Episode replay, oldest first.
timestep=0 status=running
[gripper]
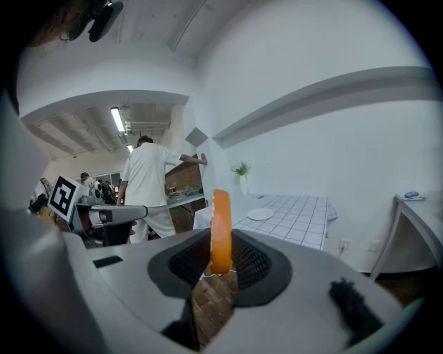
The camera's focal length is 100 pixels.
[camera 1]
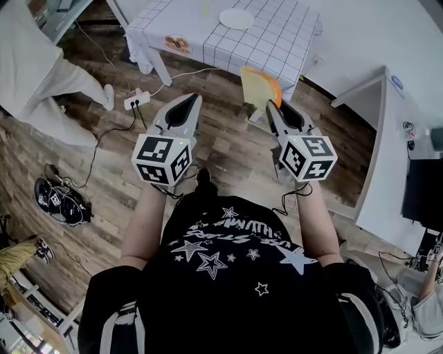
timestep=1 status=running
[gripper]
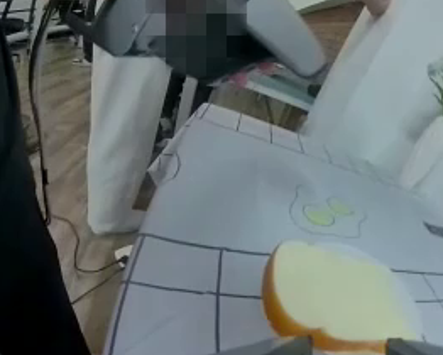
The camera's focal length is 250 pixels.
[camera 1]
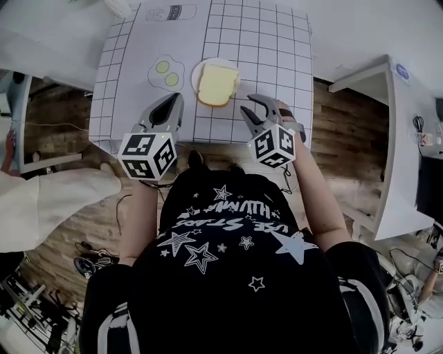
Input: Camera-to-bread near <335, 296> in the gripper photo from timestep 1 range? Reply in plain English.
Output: Around 186 mm.
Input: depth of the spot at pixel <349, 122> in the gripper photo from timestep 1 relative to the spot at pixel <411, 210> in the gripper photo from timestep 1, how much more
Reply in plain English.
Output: 368 mm more distance.
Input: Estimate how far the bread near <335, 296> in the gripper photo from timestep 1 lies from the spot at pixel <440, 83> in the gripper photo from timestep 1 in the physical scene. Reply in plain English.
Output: About 618 mm apart.
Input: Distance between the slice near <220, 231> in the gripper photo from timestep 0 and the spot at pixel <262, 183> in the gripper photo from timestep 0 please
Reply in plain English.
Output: Close to 952 mm.
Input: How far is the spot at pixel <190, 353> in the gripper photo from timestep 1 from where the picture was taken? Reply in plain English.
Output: 161 mm or so.
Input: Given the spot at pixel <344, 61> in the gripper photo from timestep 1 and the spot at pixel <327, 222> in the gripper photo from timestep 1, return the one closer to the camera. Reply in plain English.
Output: The spot at pixel <327, 222> in the gripper photo from timestep 1 is closer.
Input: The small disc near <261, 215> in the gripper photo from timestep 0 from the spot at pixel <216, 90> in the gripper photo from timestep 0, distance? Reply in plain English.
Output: My estimate is 1325 mm.
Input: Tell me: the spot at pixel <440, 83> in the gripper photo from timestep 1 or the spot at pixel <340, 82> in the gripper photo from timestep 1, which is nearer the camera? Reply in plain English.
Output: That would be the spot at pixel <440, 83> in the gripper photo from timestep 1.
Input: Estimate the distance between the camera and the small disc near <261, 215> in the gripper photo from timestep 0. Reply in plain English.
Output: About 557 mm from the camera.
